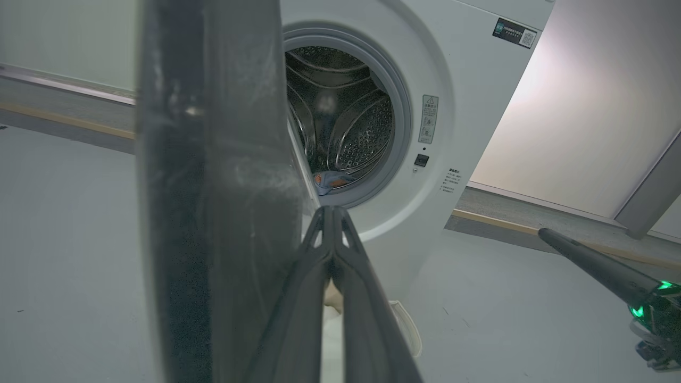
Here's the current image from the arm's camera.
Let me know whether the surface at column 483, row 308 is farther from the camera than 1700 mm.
no
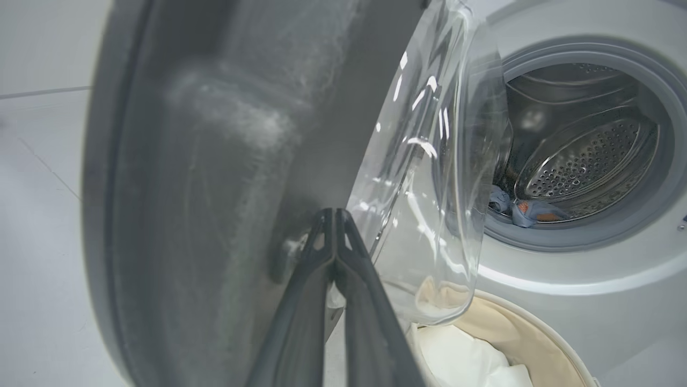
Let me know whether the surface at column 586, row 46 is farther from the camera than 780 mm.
no
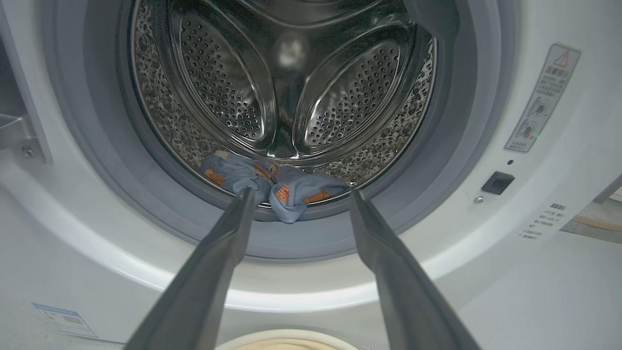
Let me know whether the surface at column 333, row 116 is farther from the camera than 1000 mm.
no
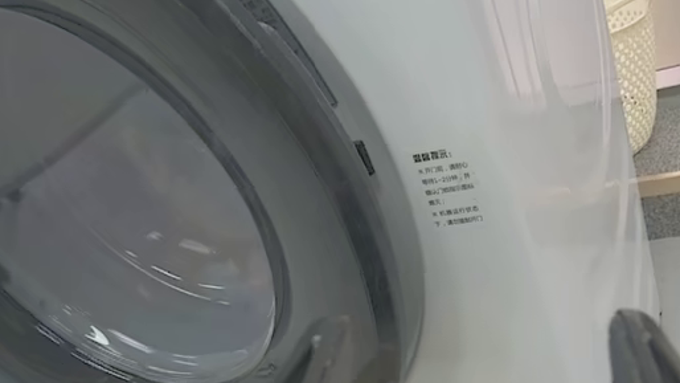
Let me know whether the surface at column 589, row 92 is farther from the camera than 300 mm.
yes
